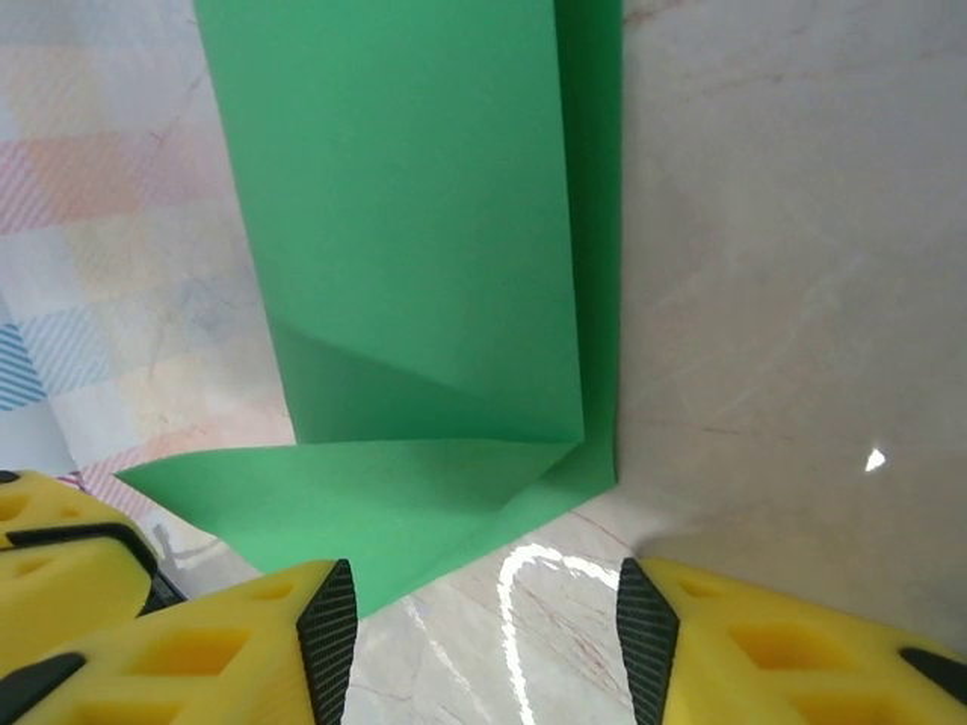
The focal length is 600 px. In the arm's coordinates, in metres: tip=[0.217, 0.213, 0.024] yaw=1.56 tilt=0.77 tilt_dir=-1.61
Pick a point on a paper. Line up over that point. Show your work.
Paper: pixel (425, 228)
Going straight down, the gripper lands at: (551, 535)
Error right in the picture: about -0.025 m
Error up in the picture: about 0.051 m
Picture right, in the arm's axes = (cos(yaw), sin(yaw)) = (cos(1.56), sin(1.56)) = (0.011, 1.000)
Picture up, in the arm's axes = (-sin(yaw), cos(yaw)) = (-1.000, 0.011)
Move = error right * picture right + error up * picture up = -0.025 * (0.011, 1.000) + 0.051 * (-1.000, 0.011) = (-0.051, -0.024) m
New position = tip + move = (0.217, 0.213) + (-0.051, -0.024) = (0.166, 0.189) m
Distance to move = sqrt((-0.051)^2 + (-0.024)^2) = 0.056 m
Lined up before the move (within 0.02 m)? 0.056 >= 0.02, so no
